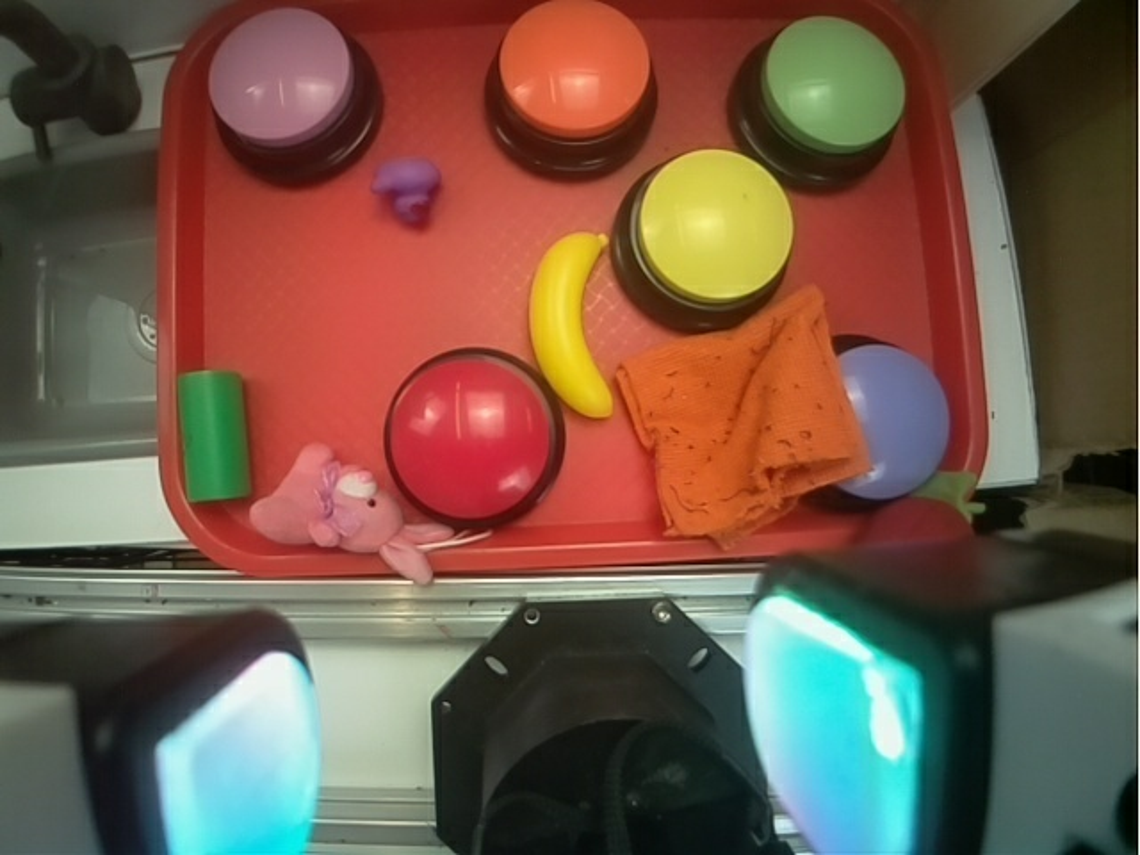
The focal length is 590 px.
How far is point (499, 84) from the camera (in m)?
0.271
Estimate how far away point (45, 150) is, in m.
0.293
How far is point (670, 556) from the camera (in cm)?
27.4
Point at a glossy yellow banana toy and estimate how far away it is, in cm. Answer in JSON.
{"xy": [567, 262], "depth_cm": 27.8}
